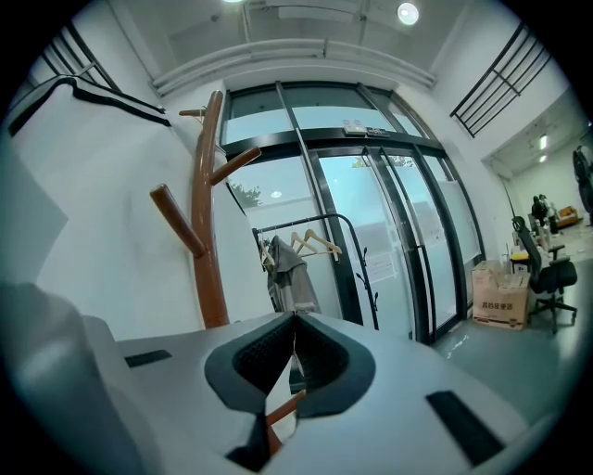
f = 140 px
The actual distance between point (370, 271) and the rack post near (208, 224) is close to 129.6 cm.
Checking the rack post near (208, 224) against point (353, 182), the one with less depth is the rack post near (208, 224).
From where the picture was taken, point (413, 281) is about 112.0 cm away.
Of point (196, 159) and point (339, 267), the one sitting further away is point (339, 267).
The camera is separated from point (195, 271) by 15.0 cm.
